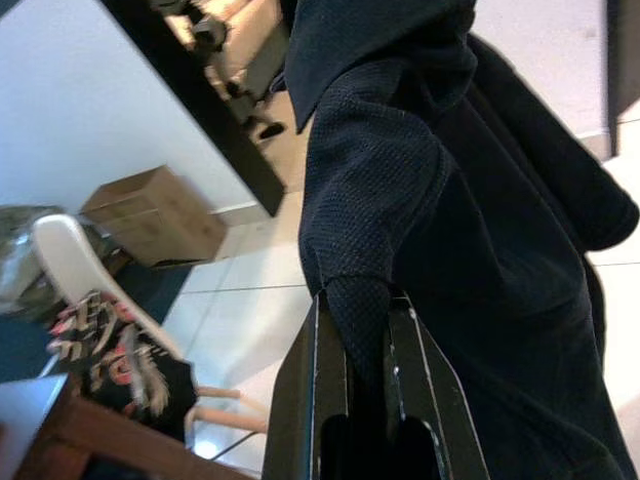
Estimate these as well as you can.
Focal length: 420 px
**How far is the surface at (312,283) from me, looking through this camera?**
approximately 9.1 cm

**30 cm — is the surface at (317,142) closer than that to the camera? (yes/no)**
yes

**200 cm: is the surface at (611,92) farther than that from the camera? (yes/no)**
no

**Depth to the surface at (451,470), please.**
approximately 5.8 cm

